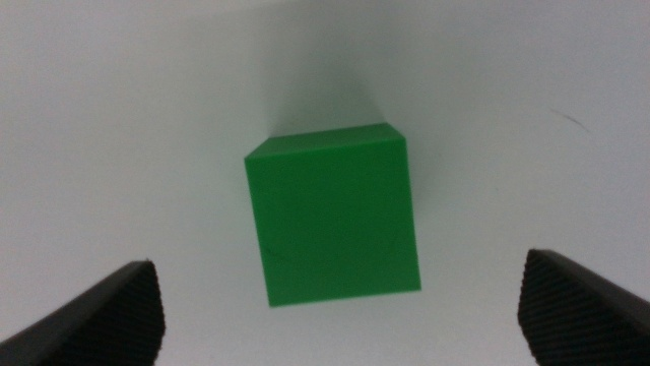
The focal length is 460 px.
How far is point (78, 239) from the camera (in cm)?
19.3
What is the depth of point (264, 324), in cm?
20.0
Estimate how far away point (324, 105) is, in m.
0.180
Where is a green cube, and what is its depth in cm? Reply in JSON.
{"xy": [330, 186], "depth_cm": 13.7}
